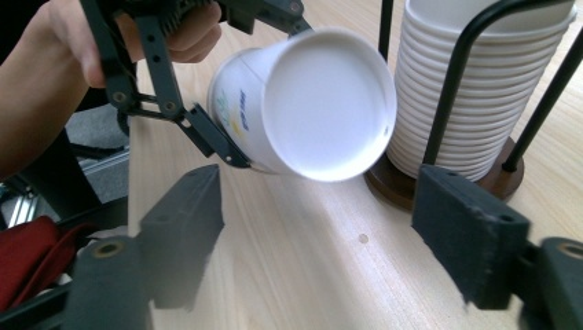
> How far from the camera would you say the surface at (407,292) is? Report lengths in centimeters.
Roughly 16.5 cm.
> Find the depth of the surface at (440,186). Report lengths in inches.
Roughly 3.4 in.
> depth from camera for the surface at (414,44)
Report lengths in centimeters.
Roughly 14.8 cm.
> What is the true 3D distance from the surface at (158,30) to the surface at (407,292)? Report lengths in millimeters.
Roughly 185 mm.
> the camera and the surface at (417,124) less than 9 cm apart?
No.
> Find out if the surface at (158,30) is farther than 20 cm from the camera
No.
